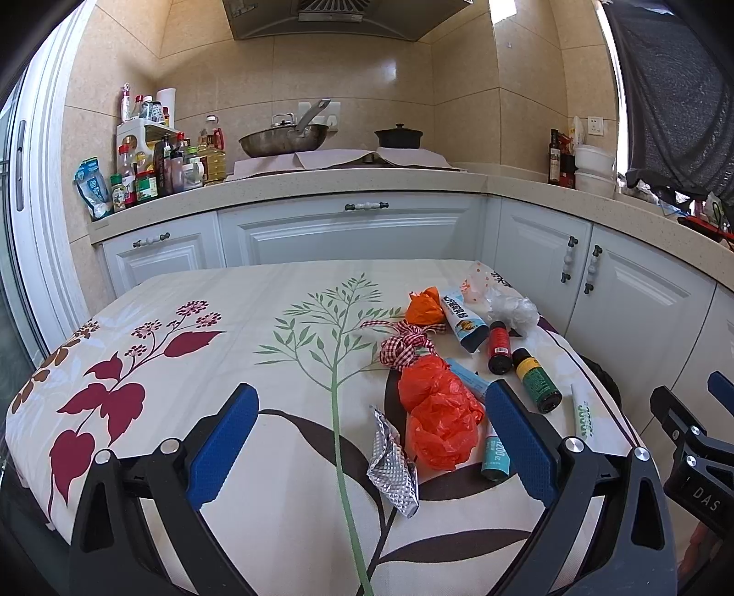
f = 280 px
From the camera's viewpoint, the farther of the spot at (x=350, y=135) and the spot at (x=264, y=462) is the spot at (x=350, y=135).
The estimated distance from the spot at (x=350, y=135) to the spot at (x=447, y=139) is 44 cm.
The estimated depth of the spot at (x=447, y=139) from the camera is 110 cm.
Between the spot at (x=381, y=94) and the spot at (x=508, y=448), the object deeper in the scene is the spot at (x=381, y=94).
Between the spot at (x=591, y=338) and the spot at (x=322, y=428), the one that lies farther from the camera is the spot at (x=591, y=338).
